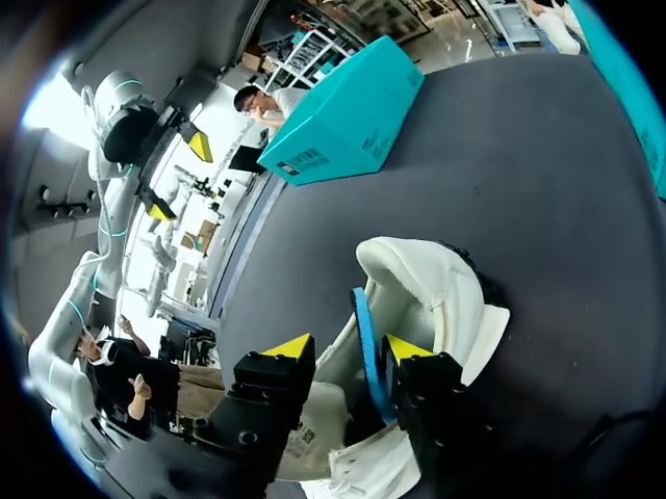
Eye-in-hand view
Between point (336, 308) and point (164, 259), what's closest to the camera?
point (336, 308)
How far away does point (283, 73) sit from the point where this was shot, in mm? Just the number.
3022
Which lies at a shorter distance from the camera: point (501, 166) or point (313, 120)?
point (501, 166)
